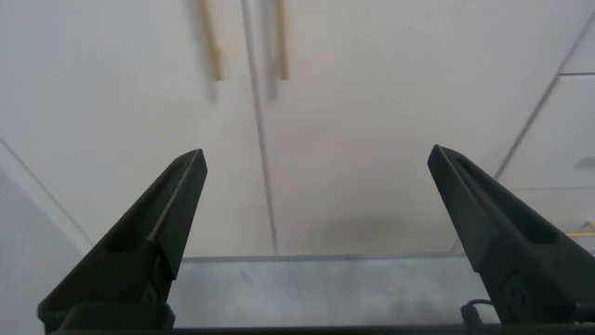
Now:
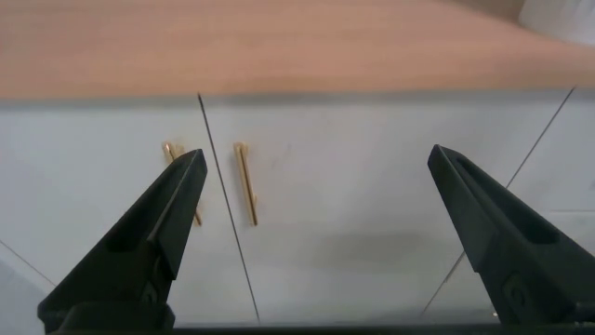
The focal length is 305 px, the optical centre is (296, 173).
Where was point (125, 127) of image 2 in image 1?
out of view
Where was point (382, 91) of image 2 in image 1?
out of view
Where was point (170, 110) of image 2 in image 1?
out of view
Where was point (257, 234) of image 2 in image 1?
[284, 112]
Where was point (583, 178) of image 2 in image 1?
out of view
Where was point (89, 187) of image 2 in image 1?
[90, 27]
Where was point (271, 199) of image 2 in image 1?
[305, 48]
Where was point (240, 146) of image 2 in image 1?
out of view
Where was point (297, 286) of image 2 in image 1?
[323, 204]
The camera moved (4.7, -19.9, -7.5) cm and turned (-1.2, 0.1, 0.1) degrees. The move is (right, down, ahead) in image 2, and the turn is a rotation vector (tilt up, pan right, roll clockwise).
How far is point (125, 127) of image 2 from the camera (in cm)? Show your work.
Match in image 1: out of view, so can't triangulate
Estimated depth ≈ 34.4 cm
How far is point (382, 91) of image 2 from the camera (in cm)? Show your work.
Match in image 1: out of view, so can't triangulate
Estimated depth ≈ 31.1 cm
